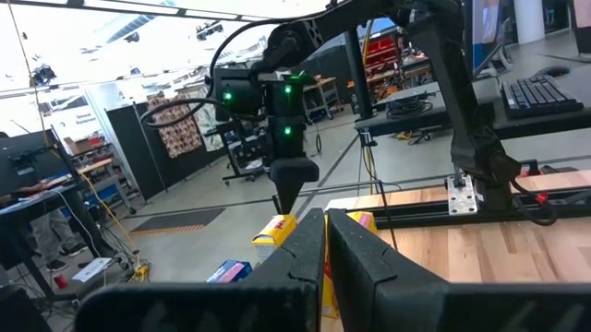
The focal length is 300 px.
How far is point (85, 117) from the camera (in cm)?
472.1
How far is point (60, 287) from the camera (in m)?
2.685
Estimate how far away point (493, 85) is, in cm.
110.1
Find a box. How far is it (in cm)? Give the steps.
Position in the image: (280, 227)
Edge pixels: (257, 252), (292, 214)
Size in pixels = √((292 − 257)² + (252 − 214)²) = 52 px
Actual size ≈ 7.8 cm
Depth = focal length × actual size ÷ size in pixels = 300 × 7.8 ÷ 52 = 45.0 cm
